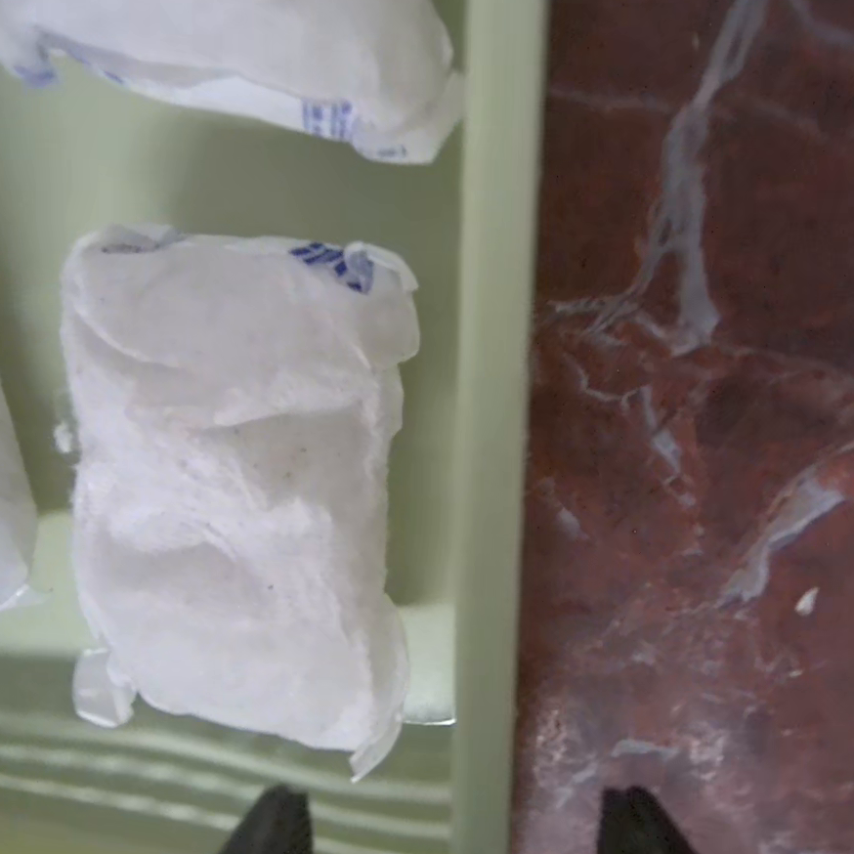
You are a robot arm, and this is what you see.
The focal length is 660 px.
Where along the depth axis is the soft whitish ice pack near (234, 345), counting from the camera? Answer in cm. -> Estimated at 11.0 centimetres.
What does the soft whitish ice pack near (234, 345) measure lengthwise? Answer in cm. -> My estimate is 8.8 centimetres.
